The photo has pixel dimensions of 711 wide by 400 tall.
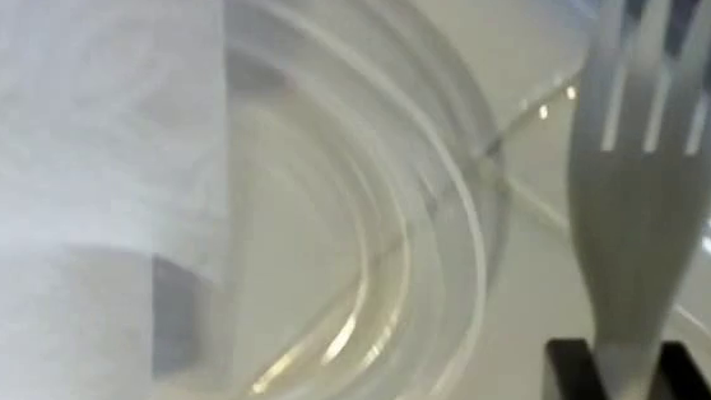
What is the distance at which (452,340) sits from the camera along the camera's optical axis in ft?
0.962

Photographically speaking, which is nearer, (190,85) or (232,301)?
(190,85)

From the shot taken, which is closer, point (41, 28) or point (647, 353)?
point (647, 353)

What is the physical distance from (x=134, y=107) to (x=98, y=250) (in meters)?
0.051

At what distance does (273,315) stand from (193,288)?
2.5cm

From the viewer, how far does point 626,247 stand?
16.4 cm

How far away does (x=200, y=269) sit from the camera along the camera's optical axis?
261 mm

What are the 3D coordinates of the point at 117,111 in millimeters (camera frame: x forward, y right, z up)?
(223, -54, 20)

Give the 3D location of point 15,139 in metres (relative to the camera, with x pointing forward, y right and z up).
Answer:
(0.227, -0.078, 0.013)

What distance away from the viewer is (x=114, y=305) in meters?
0.272

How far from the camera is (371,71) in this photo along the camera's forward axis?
24.2cm

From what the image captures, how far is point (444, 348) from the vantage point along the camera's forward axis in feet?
0.969

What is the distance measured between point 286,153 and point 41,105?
6.2 centimetres

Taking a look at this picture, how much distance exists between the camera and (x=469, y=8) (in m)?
0.234

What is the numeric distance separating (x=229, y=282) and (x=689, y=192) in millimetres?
155

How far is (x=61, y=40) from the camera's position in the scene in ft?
0.690

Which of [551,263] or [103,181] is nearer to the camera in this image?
[103,181]

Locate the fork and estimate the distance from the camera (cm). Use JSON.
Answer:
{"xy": [642, 207], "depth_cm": 16.2}
